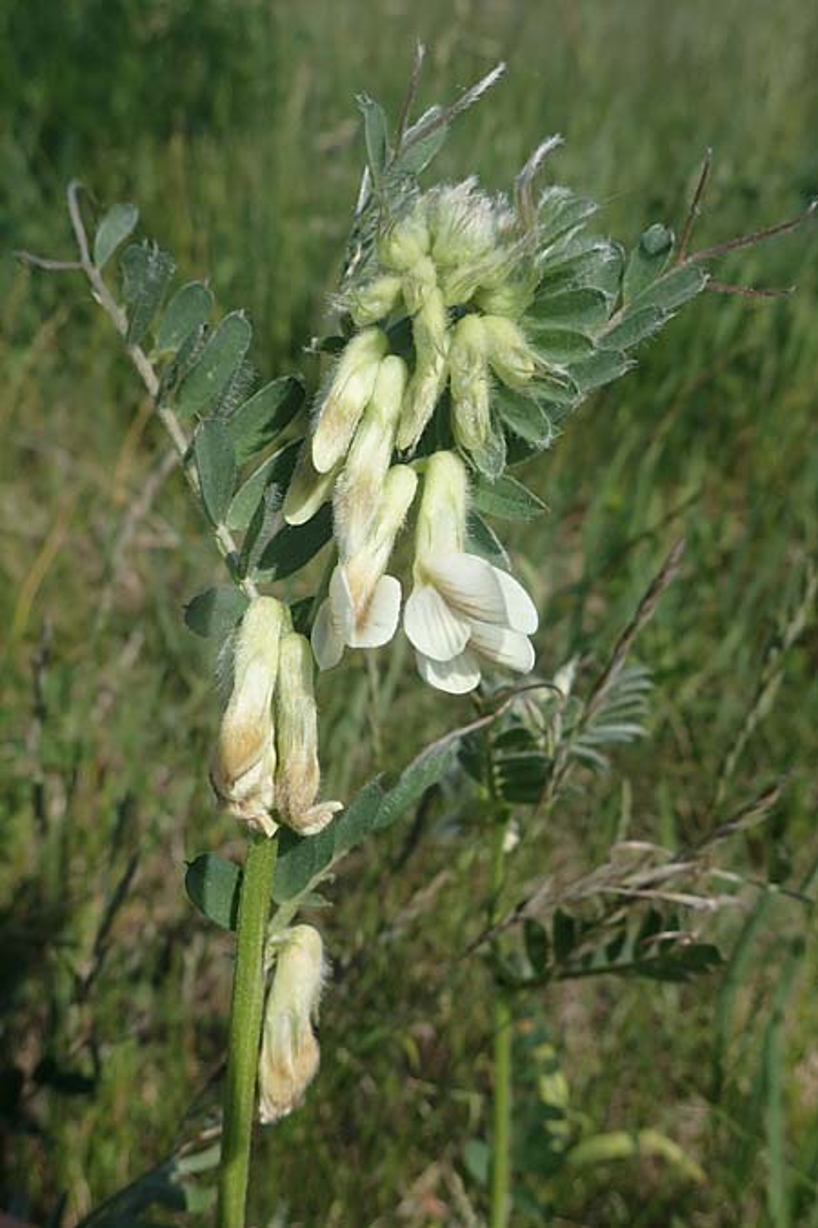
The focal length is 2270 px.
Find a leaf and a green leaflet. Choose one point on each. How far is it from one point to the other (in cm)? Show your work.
Leaf: at (360, 819), depth ≈ 20.6 cm
Green leaflet: at (215, 364), depth ≈ 21.2 cm
Gap across the image ≈ 4.4 cm
Depth gap = 21.2 − 20.6 = 0.6 cm
Straight-line distance = √(gap across the image² + depth gap²) = √(4.4² + 0.6²) = 4.4 cm
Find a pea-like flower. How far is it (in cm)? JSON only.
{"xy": [460, 593], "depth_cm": 18.5}
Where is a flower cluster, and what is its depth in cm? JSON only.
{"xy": [389, 428], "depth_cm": 18.5}
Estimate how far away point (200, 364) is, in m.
0.213
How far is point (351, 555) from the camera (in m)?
0.183
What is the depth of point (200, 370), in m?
0.213
